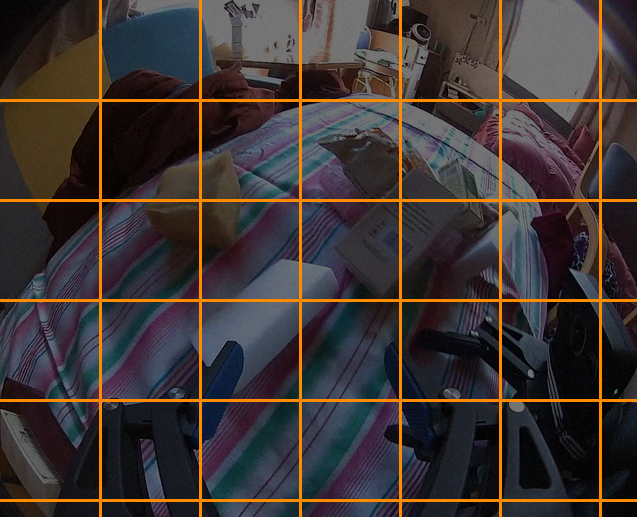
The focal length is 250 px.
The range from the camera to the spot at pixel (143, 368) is 5.7 in.
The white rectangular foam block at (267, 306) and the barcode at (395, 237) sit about 3.9 in from each other.
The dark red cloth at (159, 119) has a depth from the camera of 7.9 in.
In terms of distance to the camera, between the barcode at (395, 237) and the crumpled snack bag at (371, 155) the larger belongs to the crumpled snack bag.
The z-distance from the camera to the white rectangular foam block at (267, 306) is 6.3 in.
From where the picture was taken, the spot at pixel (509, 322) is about 7.7 in away.
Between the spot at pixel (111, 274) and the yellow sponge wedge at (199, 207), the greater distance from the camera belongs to the spot at pixel (111, 274).
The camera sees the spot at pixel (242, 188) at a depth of 10.2 in.
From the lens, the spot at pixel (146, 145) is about 8.5 in away.
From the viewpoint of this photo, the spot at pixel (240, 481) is 4.6 in away.
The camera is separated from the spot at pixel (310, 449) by 5.3 in.
